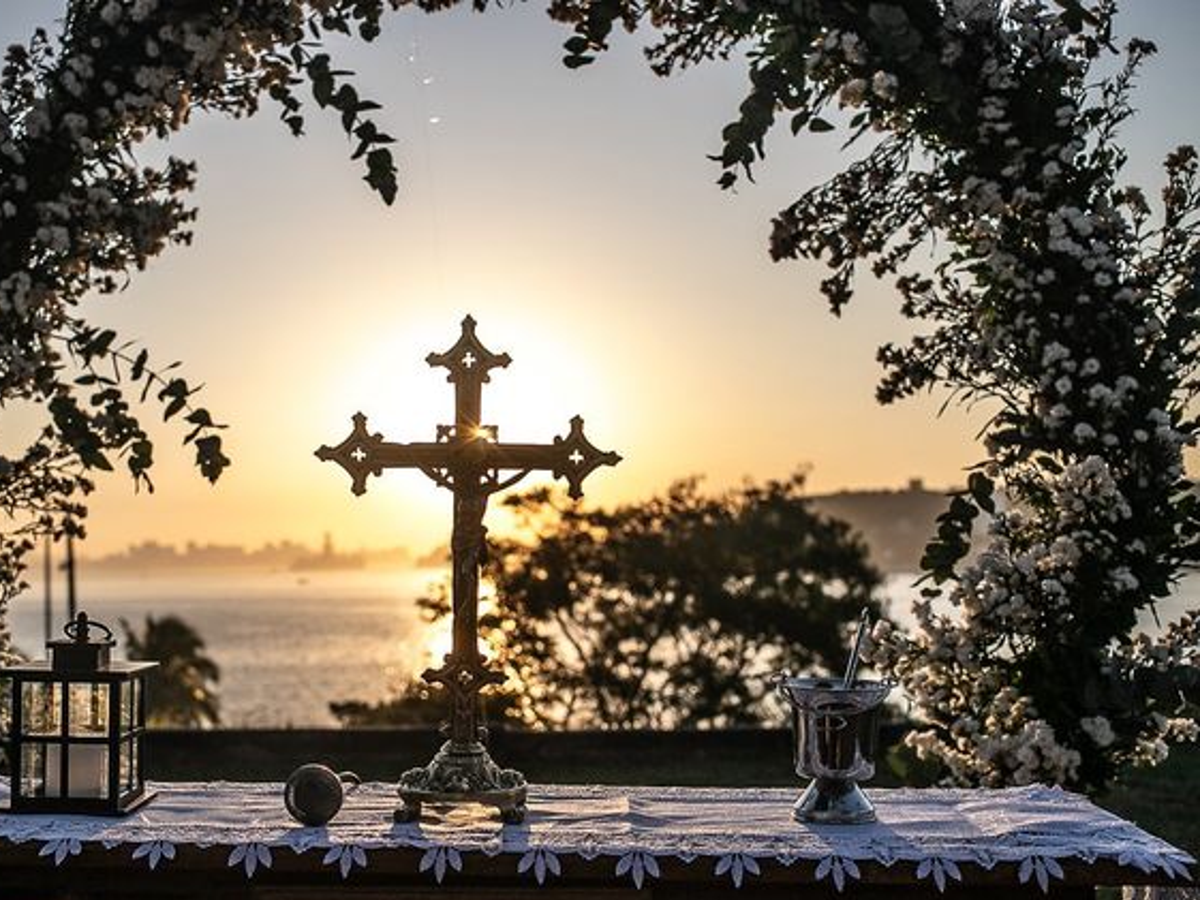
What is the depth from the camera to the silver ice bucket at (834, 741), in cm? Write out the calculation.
Opposite edges: (834, 678), (834, 824)
Real size parallel to the image plane ≈ 34.6 cm
Size in the image = 824 - 678 = 146 px
Focal length ≈ 1630 px
Distance from the camera = focal length * real size / size in the image = 1630 * 34.6 / 146 = 386.3 cm
